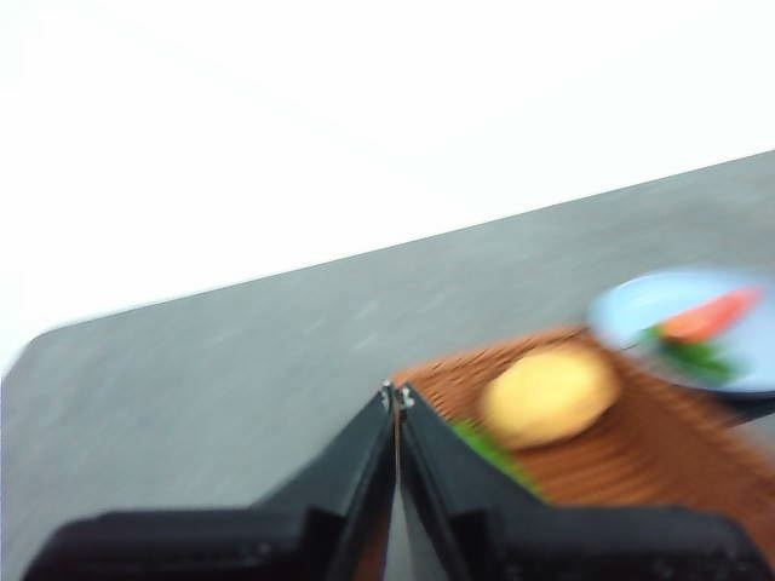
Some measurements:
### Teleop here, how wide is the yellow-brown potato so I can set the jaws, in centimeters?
6.4 centimetres

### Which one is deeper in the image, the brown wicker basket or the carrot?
The carrot

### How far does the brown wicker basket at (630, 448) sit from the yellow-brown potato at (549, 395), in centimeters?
7.3 centimetres

